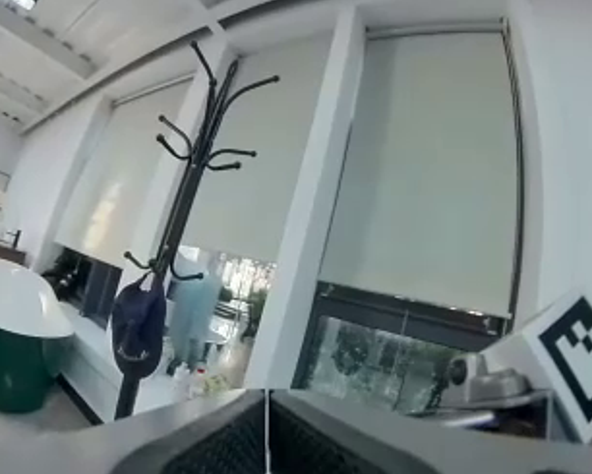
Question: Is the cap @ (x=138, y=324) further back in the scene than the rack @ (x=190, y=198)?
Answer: No.

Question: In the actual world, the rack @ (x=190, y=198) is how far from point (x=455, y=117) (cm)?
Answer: 115.6 centimetres.

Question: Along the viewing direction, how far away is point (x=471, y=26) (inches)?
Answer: 49.0 inches.

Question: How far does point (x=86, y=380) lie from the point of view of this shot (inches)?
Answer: 54.6 inches.

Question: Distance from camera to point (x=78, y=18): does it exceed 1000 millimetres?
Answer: Yes.

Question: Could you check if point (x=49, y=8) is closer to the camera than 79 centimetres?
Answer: No.

